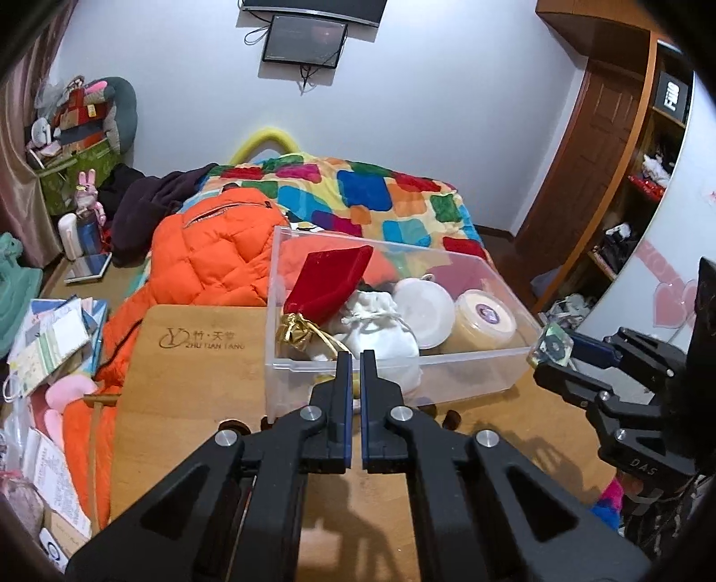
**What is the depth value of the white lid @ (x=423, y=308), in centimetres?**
25.2

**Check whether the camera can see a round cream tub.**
Yes

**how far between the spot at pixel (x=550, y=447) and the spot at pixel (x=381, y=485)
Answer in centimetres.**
19.6

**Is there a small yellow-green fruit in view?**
No

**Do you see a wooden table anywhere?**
Yes

